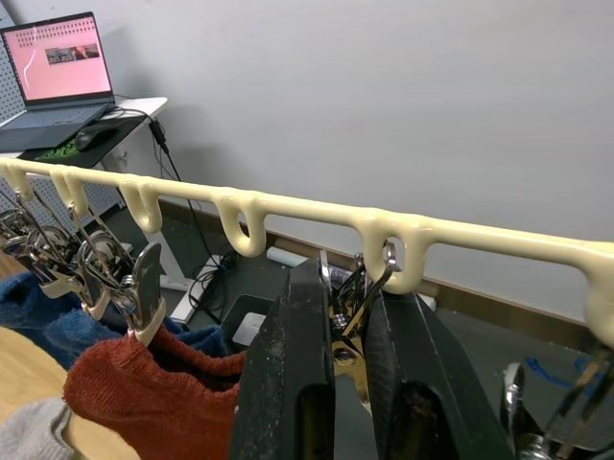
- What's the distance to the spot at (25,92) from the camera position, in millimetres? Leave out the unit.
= 1082
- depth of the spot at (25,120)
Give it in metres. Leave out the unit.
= 1.050
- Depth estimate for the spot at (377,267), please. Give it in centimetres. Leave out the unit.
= 8.0
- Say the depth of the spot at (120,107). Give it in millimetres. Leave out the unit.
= 1007
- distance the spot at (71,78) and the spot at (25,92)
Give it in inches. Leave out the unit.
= 6.8
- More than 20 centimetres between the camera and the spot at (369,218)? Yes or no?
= No
